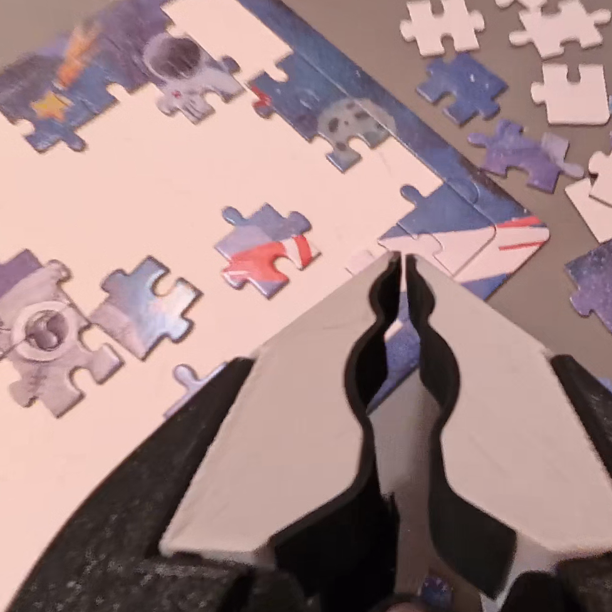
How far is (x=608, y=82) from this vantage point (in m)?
0.202

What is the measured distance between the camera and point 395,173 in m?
0.204

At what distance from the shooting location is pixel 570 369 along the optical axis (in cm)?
8.4

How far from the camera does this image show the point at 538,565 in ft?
0.191

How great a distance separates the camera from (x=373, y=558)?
0.158m

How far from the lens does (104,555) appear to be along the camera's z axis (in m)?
0.069

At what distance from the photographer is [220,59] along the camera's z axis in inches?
9.32

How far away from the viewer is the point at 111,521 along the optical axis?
0.073m

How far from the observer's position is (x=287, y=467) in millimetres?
76
